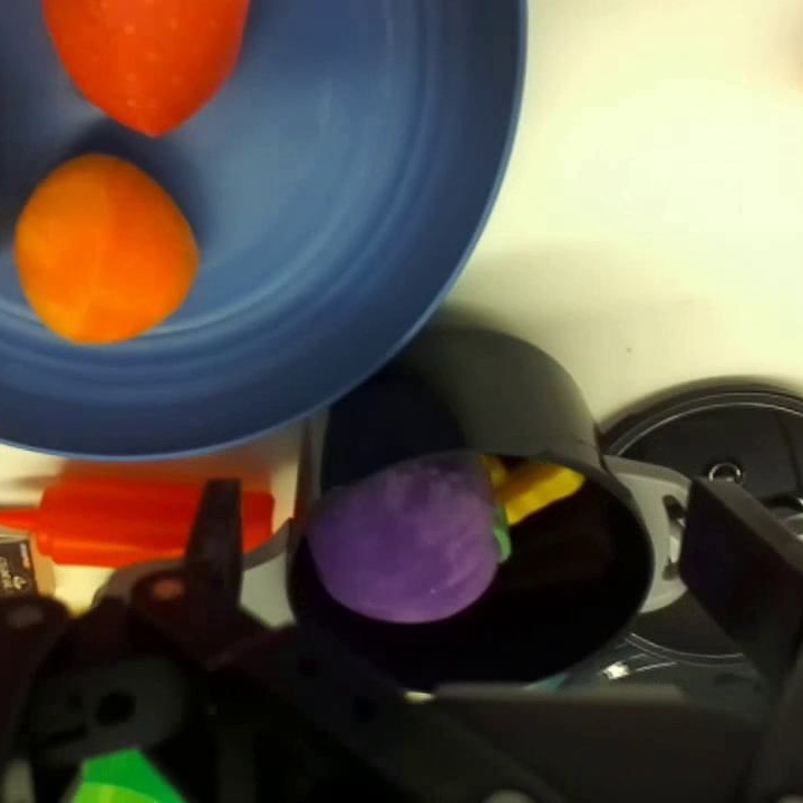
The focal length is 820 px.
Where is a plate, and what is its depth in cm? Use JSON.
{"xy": [443, 168], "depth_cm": 25.3}
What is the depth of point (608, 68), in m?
0.252
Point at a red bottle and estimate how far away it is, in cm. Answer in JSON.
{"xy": [141, 521], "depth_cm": 32.7}
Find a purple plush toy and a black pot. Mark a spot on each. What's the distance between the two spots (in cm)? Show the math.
Purple plush toy: at (408, 542), depth ~ 25.4 cm
Black pot: at (510, 390), depth ~ 25.7 cm
Difference across the image ~ 5.7 cm
Depth difference = 25.7 - 25.4 = 0.3 cm
Total distance = sqrt(difference across the image**2 + depth difference**2) = sqrt(5.7**2 + 0.3**2) = 5.7 cm
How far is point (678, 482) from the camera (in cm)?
24.5
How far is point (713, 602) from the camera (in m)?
0.147
